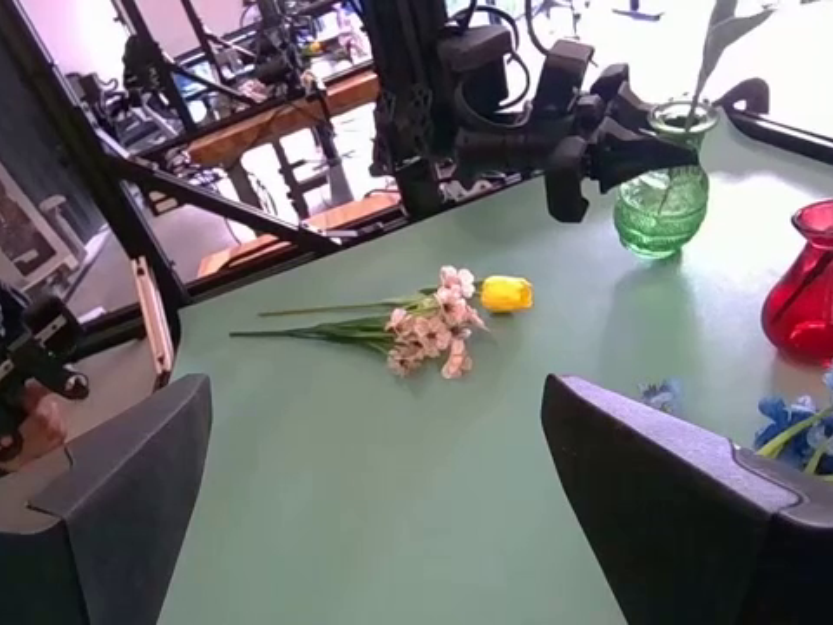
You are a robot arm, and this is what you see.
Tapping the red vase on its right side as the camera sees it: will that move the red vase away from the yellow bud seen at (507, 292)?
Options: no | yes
no
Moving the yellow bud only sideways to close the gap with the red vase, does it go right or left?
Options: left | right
right
